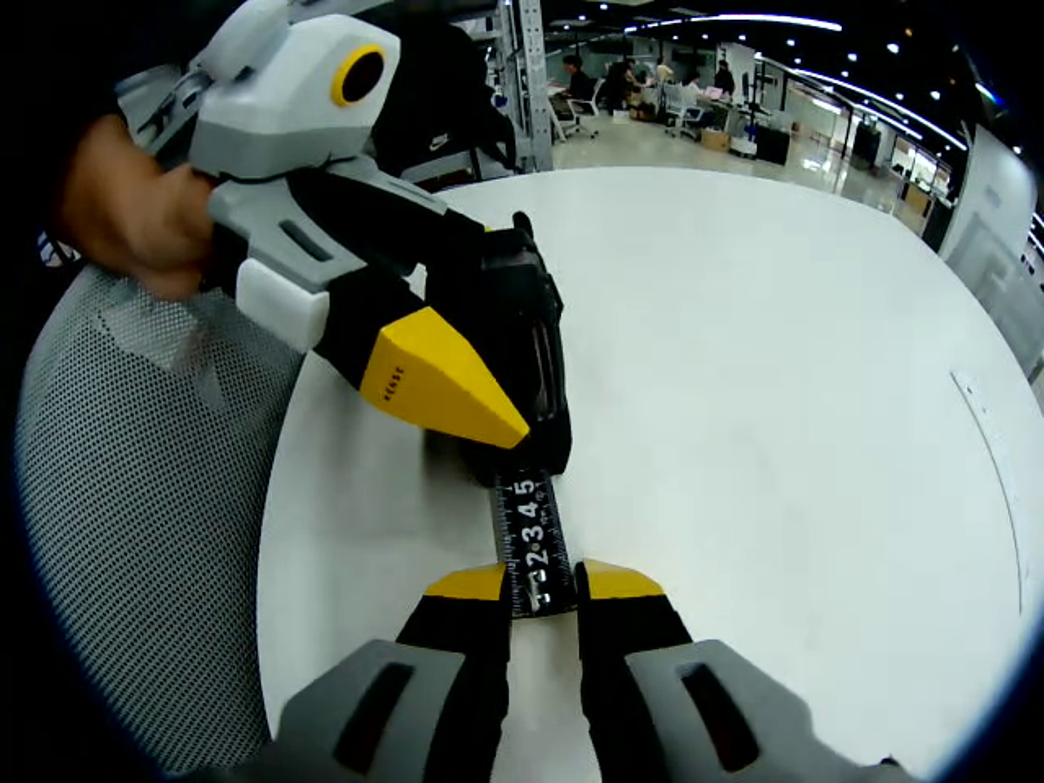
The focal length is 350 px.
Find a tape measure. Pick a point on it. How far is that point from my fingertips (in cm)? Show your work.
Where the fingertips would meet: at (545, 560), depth: about 12.5 cm
Tape measure: at (527, 526), depth: about 12.5 cm
Ahead = object depth - fingertip depth = 12.5 - 12.5 = 0.0 cm
Right of the fingertips: about -0.7 cm
Down from the fingertips: about -1.5 cm
Straight-line distance = sqrt(ahead^2 + right^2 + down^2) = sqrt(0.0^2 + (-0.7)^2 + (-1.5)^2) = 1.7 cm
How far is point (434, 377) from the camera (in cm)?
9.3
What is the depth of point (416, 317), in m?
0.095
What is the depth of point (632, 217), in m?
0.294
